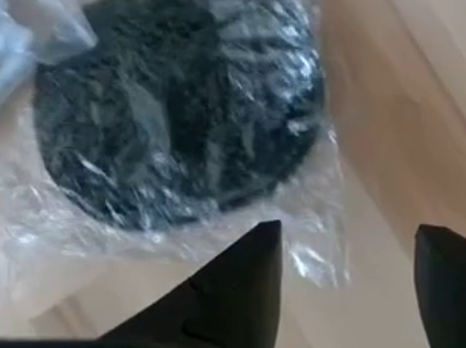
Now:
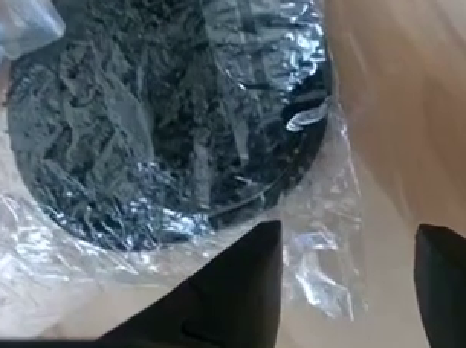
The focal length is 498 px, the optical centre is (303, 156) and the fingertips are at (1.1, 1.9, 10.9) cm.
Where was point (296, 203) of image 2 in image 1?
[291, 193]
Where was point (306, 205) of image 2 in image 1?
[300, 194]
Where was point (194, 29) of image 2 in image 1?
[210, 47]
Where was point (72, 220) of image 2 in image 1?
[94, 204]
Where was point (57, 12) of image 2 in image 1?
[90, 26]
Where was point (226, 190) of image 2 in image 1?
[234, 181]
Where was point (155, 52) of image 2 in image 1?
[175, 65]
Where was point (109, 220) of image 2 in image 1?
[128, 204]
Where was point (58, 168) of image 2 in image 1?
[84, 159]
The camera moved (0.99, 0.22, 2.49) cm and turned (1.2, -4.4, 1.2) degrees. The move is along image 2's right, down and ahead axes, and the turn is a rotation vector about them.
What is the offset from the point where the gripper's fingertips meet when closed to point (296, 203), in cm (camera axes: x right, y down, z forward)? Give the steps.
Same point in image 1: (291, 193)
Lens distortion: small
Corrected for the turn = (291, 193) rotated by (-1.2, 4.4, -1.2) degrees = (330, 203)
Parallax in x = 330 - 296 = 34 px
Pixels from centre = 330 - 303 = 27 px
Depth = (focal length × move right - pixels from centre × move ahead) / parallax = (498 × 0.99 - 27 × 2.49) / 34 = (493.02 - 67.23) / 34 = 425.79 / 34 = 12.5 cm
Right of the camera = (x - centre x) × depth / focal length = (296 - 303) × 12.5 / 498 = -0.2 cm
Down from the camera = (y - centre y) × depth / focal length = (203 - 156) × 12.5 / 498 = 1.2 cm
From the fingertips = (right, down, depth) - fingertips = (-0.2, 1.2, 12.5) - (1.1, 1.9, 10.9) = (-1.3, -0.7, 1.6) cm
Is that point where the fingertips would close? no
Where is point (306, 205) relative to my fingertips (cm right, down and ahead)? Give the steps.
Same point in image 1: (300, 194)
Lens distortion: small
Corrected for the turn = (300, 194) rotated by (-1.2, 4.4, -1.2) degrees = (339, 204)
Parallax in x = 339 - 306 = 33 px
Pixels from centre = 339 - 303 = 36 px
Depth = (focal length × move right - pixels from centre × move ahead) / parallax = (498 × 0.99 - 36 × 2.49) / 33 = (493.02 - 89.64) / 33 = 403.38 / 33 = 12.2 cm
Right of the camera = (x - centre x) × depth / focal length = (306 - 303) × 12.2 / 498 = 0.1 cm
Down from the camera = (y - centre y) × depth / focal length = (205 - 156) × 12.2 / 498 = 1.2 cm
From the fingertips = (right, down, depth) - fingertips = (0.1, 1.2, 12.2) - (1.1, 1.9, 10.9) = (-1.0, -0.7, 1.3) cm
Is that point where the fingertips would close? maybe
